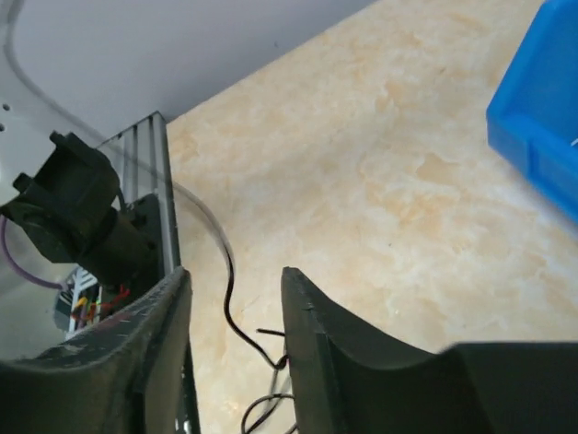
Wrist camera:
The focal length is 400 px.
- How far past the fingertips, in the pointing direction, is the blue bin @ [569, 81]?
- about 0.143 m
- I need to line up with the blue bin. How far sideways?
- 0.204 m right
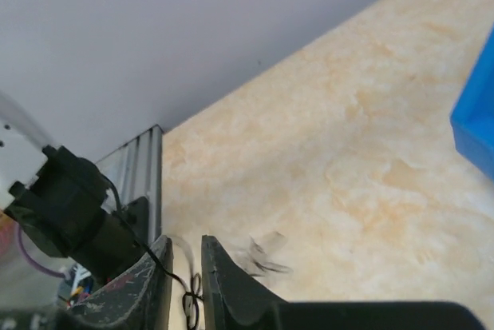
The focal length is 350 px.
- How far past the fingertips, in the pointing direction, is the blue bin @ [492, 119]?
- about 0.083 m
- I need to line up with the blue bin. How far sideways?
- 0.179 m right
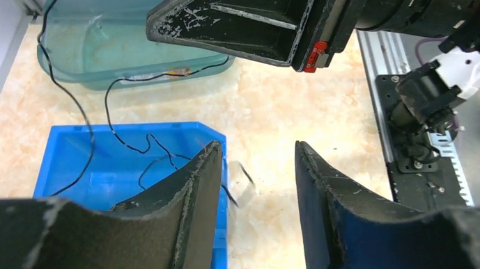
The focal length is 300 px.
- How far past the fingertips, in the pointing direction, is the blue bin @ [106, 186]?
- about 0.136 m
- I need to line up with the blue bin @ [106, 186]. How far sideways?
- 0.247 m left
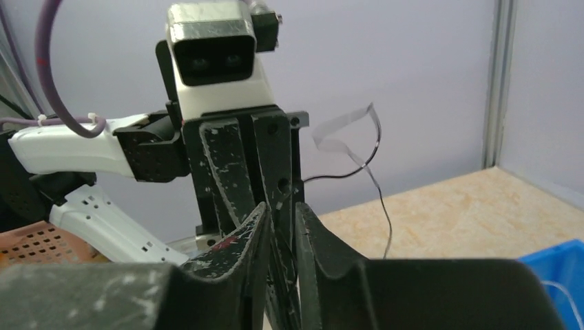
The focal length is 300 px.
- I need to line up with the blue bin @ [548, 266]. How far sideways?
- 0.033 m right
